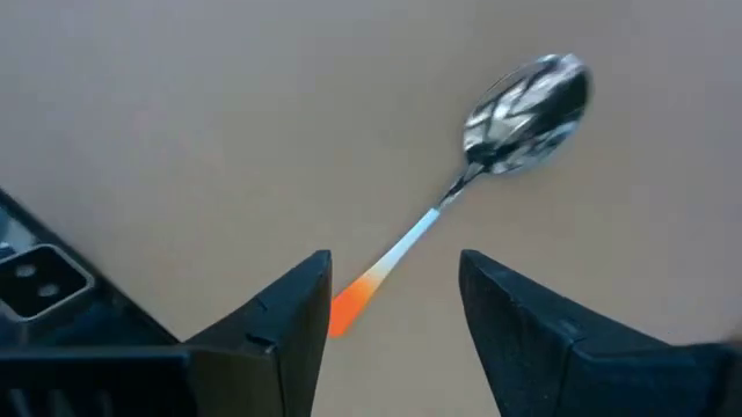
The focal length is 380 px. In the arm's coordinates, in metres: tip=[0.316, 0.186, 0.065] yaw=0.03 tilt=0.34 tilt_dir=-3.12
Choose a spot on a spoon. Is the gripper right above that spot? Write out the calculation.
Spoon: at (487, 151)
Going straight down, the gripper lands at: (446, 191)
Gap right in the image ≈ 0.016 m
Gap up in the image ≈ 0.022 m
Image right, in the arm's axes = (cos(yaw), sin(yaw)) = (cos(0.03), sin(0.03)) = (1.000, 0.030)
Image up, in the arm's axes = (-sin(yaw), cos(yaw)) = (-0.030, 1.000)
Move = gap right × image right + gap up × image up = 0.016 × (1.000, 0.030) + 0.022 × (-0.030, 1.000) = (0.015, 0.022) m
Goal = tip + move = (0.316, 0.186) + (0.015, 0.022) = (0.331, 0.208) m
Length of the move = √(0.015² + 0.022²) = 0.027 m
Lined up (within 0.02 m)? 0.027 ≥ 0.02, so no
